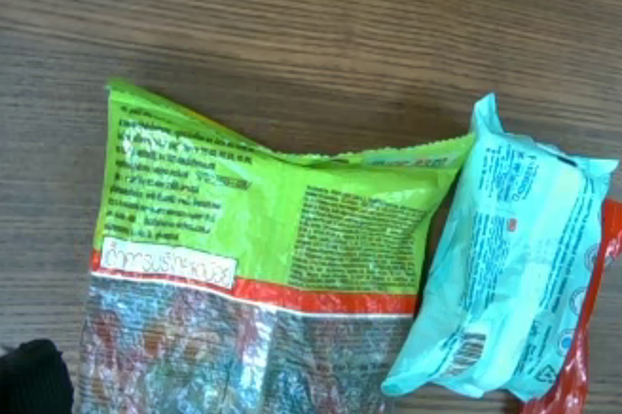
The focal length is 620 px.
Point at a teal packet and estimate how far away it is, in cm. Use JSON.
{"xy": [509, 268], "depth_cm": 25.0}
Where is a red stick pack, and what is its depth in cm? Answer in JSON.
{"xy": [567, 394], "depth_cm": 28.3}
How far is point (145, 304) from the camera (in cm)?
22.9
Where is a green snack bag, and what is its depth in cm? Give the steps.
Location: (245, 308)
Edge pixels: (88, 288), (405, 333)
Size in the image = sqrt((405 - 88)^2 + (333 - 288)^2) = 320 px
Actual size: about 12.3 cm
Distance from the camera = focal length * actual size / size in the image = 620 * 12.3 / 320 = 23.8 cm
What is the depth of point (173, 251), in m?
0.227
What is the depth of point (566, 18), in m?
0.292
